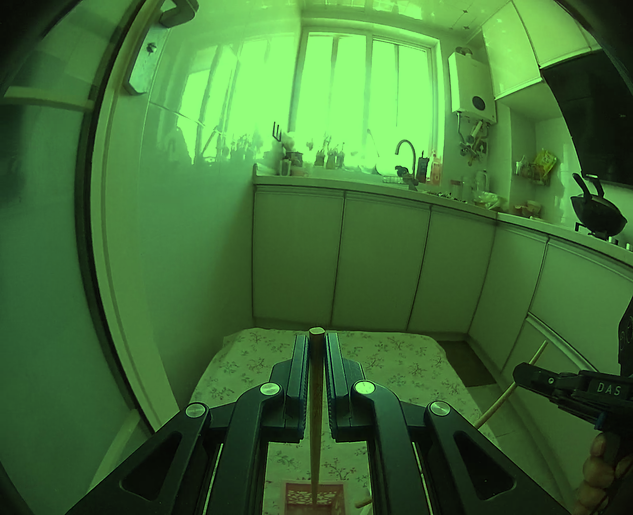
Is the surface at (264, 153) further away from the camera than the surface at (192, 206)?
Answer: Yep.
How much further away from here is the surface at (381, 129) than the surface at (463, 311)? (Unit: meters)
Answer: 0.306
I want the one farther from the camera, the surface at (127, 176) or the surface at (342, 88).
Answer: surface at (342, 88)
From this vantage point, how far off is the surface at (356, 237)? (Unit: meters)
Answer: 1.070
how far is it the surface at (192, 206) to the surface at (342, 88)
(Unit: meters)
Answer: 1.559
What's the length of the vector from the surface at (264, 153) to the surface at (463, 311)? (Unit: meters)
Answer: 1.335
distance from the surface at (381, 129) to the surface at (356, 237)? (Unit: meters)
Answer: 1.010
